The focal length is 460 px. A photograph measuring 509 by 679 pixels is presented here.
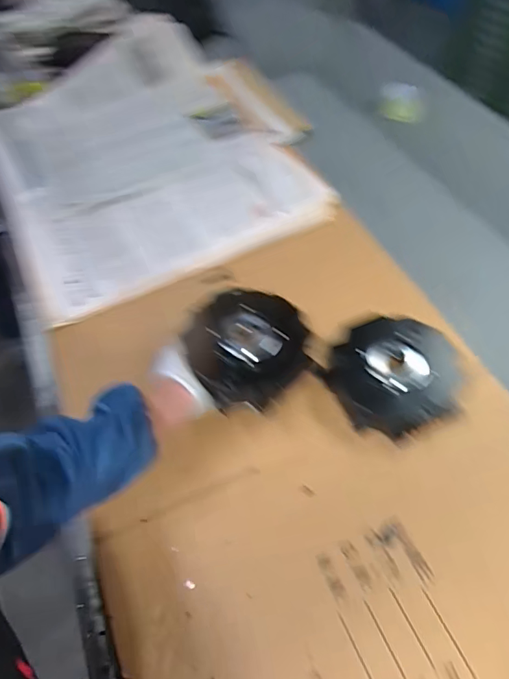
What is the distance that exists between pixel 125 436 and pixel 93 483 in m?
0.055

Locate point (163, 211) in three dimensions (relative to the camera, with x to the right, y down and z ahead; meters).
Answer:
(-0.176, -0.247, 0.891)

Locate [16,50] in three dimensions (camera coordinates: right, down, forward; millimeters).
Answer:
(-601, -728, 1174)

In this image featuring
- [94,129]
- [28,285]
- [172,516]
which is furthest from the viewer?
[94,129]

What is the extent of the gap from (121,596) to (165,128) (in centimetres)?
90.7

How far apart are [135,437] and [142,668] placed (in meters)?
0.251

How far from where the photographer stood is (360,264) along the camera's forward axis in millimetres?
853

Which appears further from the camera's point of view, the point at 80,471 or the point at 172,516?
the point at 172,516

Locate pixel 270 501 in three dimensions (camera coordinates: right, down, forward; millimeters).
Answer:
(20, 204, 575)

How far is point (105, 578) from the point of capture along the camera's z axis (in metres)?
0.536

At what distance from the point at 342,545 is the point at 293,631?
10.7 centimetres

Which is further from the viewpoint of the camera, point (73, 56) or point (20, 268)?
point (73, 56)

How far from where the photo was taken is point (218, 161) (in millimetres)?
956

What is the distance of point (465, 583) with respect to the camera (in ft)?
1.763

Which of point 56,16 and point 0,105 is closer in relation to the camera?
point 0,105

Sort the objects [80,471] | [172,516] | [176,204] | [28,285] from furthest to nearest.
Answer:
[176,204], [28,285], [172,516], [80,471]

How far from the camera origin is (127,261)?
83.1 centimetres

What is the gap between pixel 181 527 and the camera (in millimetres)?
563

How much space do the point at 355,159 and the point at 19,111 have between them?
78.9cm

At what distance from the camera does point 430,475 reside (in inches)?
23.42

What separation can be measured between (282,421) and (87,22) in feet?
4.045

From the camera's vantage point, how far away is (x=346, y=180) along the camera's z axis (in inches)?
42.03

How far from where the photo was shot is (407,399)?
1.983 feet
